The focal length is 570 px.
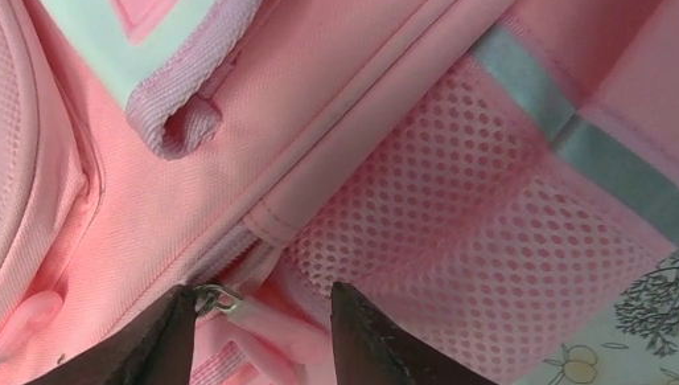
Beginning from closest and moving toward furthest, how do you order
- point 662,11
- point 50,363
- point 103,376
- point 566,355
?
point 103,376, point 662,11, point 50,363, point 566,355

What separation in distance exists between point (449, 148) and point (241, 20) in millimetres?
53

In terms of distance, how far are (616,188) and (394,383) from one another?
72 mm

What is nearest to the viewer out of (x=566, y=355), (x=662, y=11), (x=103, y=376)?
(x=103, y=376)

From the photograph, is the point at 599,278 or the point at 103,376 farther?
the point at 599,278

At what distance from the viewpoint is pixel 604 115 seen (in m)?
0.126

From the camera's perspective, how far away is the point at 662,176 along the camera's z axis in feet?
0.419

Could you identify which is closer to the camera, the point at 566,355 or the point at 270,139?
the point at 270,139

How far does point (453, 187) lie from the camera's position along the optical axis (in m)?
0.134

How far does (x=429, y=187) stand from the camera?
0.135m

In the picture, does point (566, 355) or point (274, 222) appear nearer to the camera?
point (274, 222)

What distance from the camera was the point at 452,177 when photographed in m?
0.134

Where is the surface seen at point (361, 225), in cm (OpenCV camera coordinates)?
(0.5, 0.8, 13.9)

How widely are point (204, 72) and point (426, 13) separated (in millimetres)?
46

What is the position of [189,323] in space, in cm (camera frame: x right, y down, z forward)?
(-3.5, 3.1, 13.0)

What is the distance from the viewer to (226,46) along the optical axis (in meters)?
0.117

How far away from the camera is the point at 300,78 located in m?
0.123

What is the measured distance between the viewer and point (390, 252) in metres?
0.140

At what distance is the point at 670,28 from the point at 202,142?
0.098 meters

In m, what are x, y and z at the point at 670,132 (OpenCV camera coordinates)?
(0.067, -0.012, 0.126)

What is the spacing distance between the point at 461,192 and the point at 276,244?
4.4 cm

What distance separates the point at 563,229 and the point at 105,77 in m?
0.110

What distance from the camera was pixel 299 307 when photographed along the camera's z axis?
0.486ft
